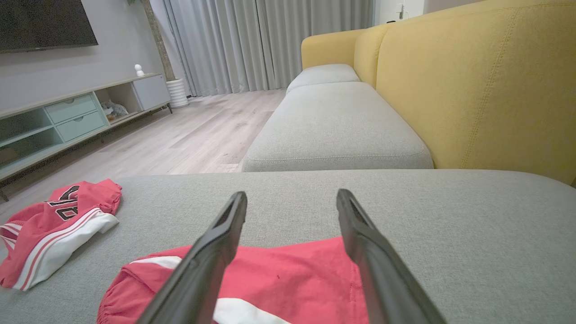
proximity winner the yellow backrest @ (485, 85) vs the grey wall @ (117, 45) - the yellow backrest
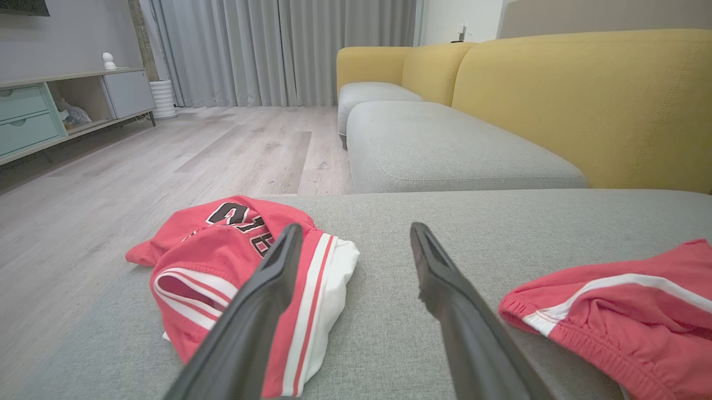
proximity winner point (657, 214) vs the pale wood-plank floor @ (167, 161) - point (657, 214)
